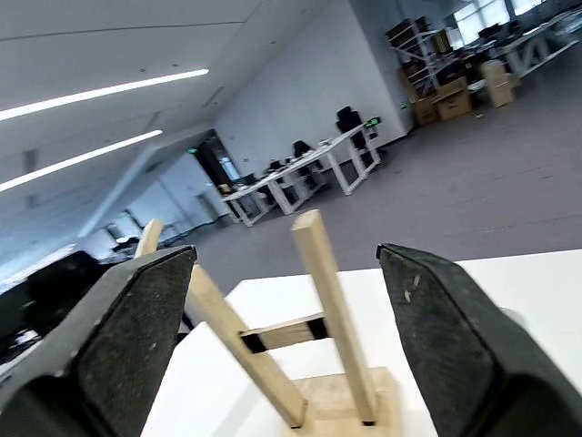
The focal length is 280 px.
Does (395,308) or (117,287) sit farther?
(395,308)

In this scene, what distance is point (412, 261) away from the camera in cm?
7.6

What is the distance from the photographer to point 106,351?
0.064 metres

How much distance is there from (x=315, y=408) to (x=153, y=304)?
298mm

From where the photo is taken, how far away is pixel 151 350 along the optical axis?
70mm

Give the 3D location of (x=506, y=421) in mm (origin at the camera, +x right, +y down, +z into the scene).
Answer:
(49, 41, 61)

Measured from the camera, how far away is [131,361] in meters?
0.066

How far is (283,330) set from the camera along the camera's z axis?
260 mm

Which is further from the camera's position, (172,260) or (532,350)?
(172,260)

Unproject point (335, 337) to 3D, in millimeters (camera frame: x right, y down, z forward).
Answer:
(40, 85, 232)

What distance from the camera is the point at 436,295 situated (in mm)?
65

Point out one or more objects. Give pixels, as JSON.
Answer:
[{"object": "upright legs", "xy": [332, 309]}]

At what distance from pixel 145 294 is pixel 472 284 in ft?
0.260

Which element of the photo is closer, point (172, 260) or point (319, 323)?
point (172, 260)

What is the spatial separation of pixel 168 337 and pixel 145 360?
1.4cm

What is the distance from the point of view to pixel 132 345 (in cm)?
6.6

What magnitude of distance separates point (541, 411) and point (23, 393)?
0.347ft

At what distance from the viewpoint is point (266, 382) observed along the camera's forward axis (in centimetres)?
28.7
